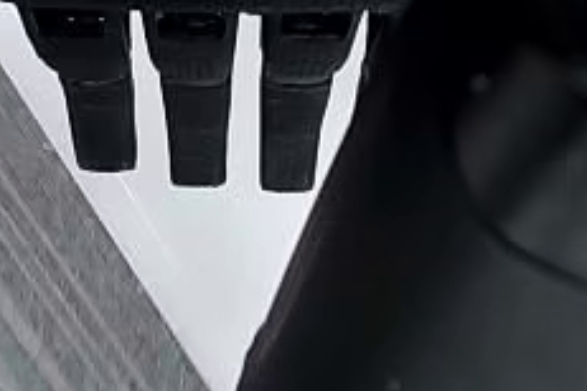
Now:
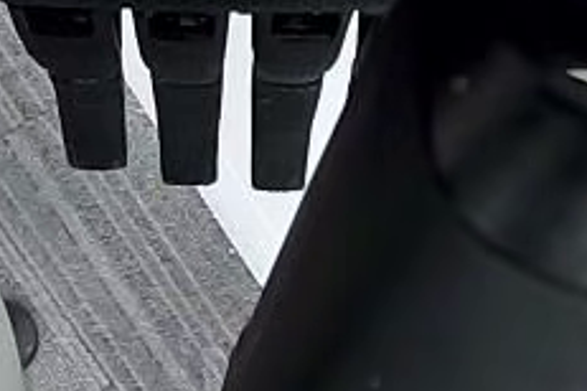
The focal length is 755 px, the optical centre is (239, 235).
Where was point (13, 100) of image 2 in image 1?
out of view
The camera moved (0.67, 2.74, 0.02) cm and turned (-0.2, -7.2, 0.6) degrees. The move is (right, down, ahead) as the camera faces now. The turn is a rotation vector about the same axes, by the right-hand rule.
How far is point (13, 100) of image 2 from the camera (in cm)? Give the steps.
In image 1: out of view, so can't triangulate
Depth by eye ≈ 61.3 cm
